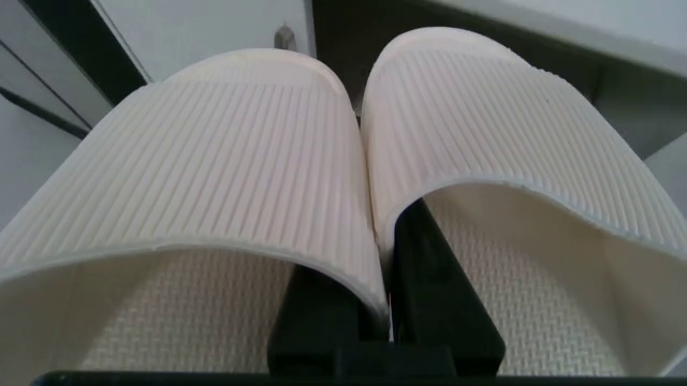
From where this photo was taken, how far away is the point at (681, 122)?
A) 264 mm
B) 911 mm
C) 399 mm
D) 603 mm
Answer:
C) 399 mm
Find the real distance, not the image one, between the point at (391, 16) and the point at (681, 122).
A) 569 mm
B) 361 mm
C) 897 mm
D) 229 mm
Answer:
B) 361 mm
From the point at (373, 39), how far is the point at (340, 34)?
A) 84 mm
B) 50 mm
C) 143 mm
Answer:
B) 50 mm
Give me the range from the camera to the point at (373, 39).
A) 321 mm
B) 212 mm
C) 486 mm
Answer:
C) 486 mm
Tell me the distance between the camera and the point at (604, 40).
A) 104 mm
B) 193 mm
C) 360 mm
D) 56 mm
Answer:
C) 360 mm
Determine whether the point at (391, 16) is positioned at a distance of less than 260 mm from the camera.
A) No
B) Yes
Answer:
A) No
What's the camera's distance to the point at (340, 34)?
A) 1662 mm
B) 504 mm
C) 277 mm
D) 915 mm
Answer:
B) 504 mm
